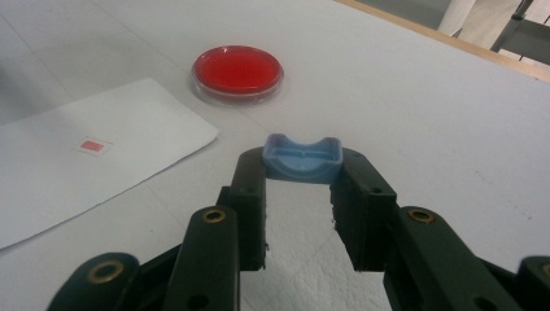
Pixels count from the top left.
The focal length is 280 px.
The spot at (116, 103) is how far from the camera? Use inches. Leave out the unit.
8.7

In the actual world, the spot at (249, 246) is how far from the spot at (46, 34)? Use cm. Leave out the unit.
34.6

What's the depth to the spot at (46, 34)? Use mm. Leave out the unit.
285

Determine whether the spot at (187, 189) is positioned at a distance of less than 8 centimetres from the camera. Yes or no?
no

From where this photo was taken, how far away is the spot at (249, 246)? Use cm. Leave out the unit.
6.6

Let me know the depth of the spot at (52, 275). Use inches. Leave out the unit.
5.1

